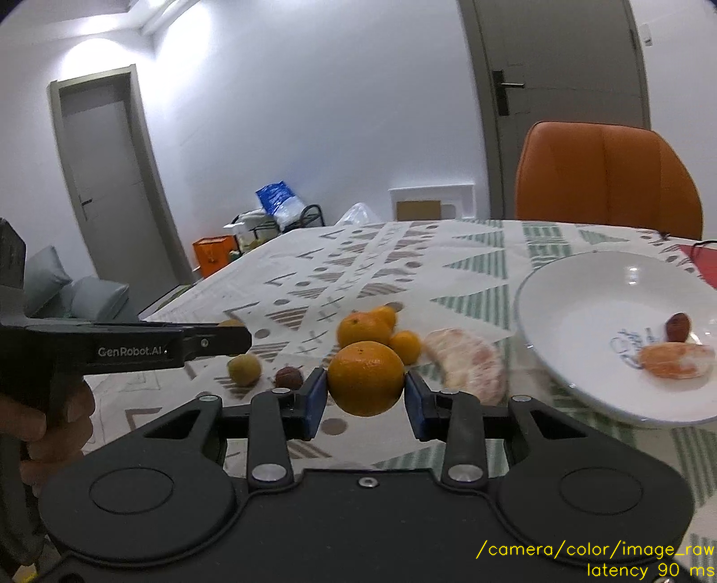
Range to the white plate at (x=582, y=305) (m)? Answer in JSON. {"result_m": 0.248}
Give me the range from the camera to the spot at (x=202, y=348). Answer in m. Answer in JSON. {"result_m": 0.160}
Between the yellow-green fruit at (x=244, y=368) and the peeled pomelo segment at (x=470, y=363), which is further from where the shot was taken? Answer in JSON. {"result": "yellow-green fruit"}
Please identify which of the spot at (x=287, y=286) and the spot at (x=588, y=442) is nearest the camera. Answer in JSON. {"result": "spot at (x=588, y=442)"}
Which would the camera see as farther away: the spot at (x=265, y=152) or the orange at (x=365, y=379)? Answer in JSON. {"result": "spot at (x=265, y=152)"}
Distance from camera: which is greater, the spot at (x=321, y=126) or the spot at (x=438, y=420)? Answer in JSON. {"result": "spot at (x=321, y=126)"}
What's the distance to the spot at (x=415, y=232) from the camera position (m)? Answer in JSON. {"result_m": 0.505}
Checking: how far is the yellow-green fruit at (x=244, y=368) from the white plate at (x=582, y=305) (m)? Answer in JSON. {"result_m": 0.292}
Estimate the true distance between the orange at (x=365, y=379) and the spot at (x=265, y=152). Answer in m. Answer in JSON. {"result_m": 2.191}
